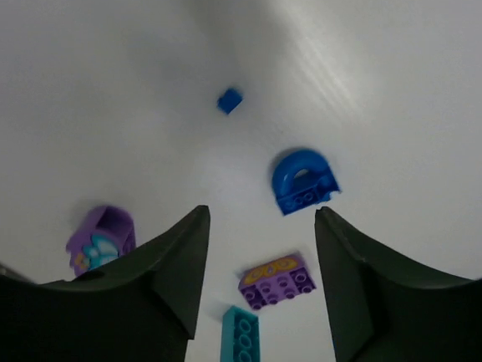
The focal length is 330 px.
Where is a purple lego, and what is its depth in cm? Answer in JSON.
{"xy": [281, 278], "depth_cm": 28.1}
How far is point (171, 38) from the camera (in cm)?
20.7
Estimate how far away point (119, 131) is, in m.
0.233
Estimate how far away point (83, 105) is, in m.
0.224
